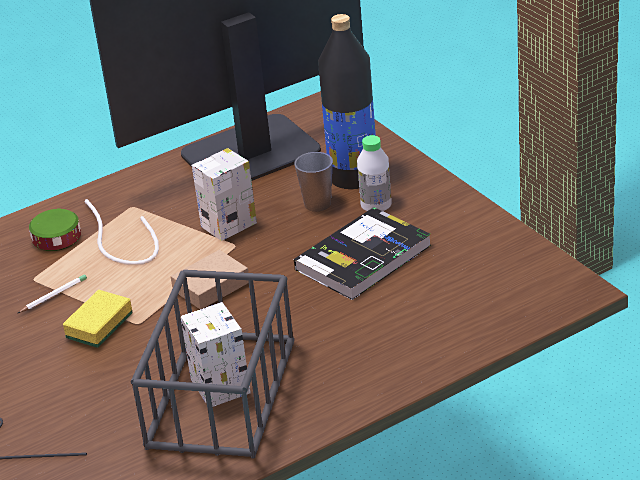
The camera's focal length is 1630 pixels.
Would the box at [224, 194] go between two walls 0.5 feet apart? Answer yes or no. yes
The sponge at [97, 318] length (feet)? 0.3
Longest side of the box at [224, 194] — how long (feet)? 0.5
